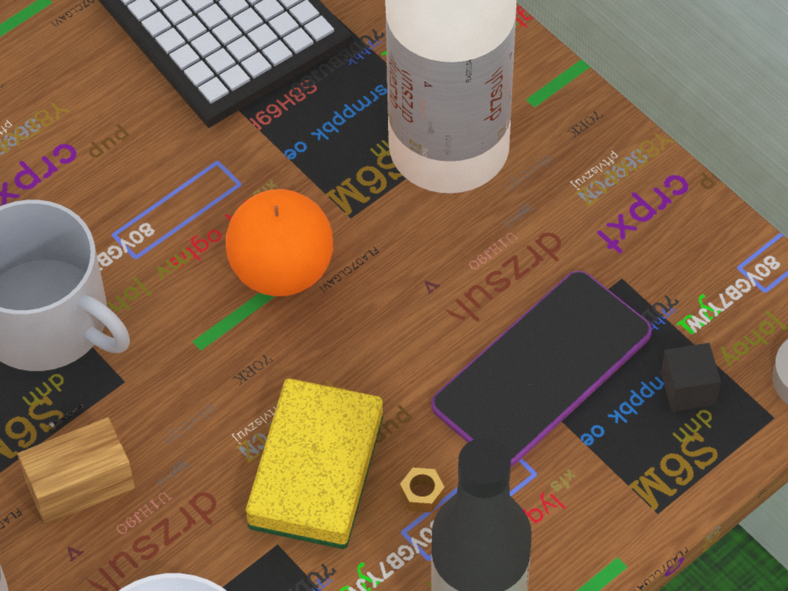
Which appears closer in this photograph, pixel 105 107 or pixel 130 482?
pixel 130 482

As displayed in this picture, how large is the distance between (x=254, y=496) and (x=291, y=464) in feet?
0.111

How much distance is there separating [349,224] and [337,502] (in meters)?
0.237

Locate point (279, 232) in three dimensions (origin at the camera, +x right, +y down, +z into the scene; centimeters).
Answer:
(-7.8, -4.3, 168.0)

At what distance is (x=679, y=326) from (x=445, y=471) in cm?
19.9

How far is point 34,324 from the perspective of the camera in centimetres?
165.1

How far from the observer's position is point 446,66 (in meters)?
1.649

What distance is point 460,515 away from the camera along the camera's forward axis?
143.9 centimetres

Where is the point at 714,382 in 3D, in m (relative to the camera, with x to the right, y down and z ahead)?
(0.215, 0.059, 1.656)

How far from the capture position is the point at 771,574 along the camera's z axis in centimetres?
245.2

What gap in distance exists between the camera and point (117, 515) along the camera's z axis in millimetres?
1643

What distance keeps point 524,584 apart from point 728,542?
99.9 cm

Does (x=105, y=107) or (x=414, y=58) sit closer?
(x=414, y=58)

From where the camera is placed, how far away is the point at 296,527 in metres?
1.616

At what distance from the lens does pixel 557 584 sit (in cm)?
161.3

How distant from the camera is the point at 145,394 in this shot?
1.692m

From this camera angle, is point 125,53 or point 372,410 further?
point 125,53
